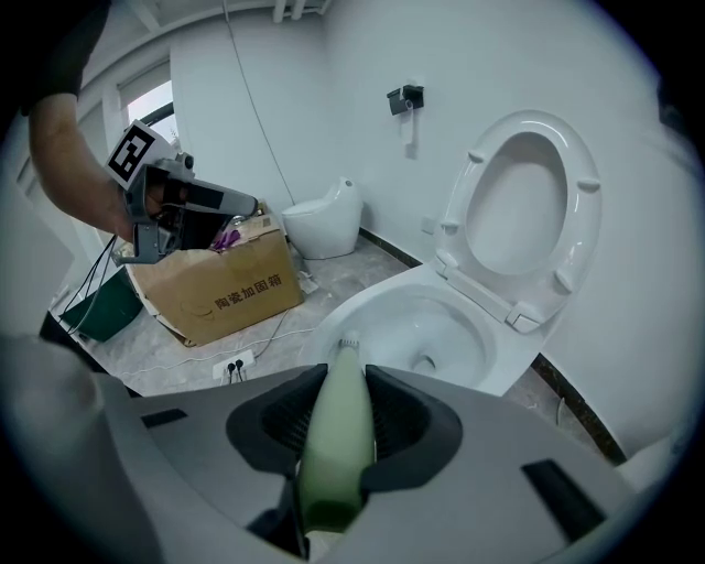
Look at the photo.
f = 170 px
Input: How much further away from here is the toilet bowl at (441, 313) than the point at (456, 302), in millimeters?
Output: 70 millimetres
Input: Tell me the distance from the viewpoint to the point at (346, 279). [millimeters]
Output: 1154 millimetres
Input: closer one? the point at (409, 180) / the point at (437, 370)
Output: The point at (437, 370)
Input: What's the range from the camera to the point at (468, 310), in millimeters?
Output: 357 millimetres
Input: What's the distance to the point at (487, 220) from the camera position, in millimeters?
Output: 327 millimetres
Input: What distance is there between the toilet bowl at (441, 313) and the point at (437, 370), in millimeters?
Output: 179 millimetres
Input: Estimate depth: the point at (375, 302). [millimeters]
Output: 404 millimetres
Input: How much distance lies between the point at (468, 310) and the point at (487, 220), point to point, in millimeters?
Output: 228 millimetres
